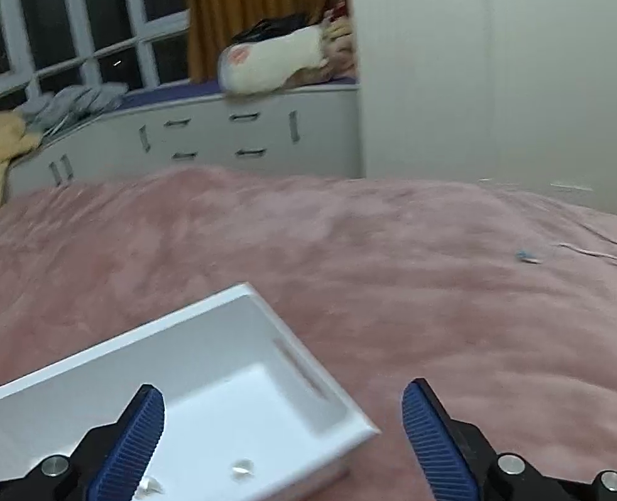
Between pixel column 198, row 140 and the white tray at column 46, row 400, which is at greater depth?
Pixel column 198, row 140.
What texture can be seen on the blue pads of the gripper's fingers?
The blue pads are covered in fine parallel ridges.
Assess if pixel column 43, row 169 is at a larger distance from the camera than the bed at column 474, row 306. Return a boolean.
True
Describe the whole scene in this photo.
A gripper with two fingers is held over a bed with a fluffy pink cover, where a white open-topped container holds a couple of small pale items. Behind the bed, pale cabinets with dark handles run beneath a window, with fabric and other items piled on top. A brownish-gold curtain hangs beside the window, and a tall pale surface stands to the right.
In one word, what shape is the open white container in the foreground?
Rectangular
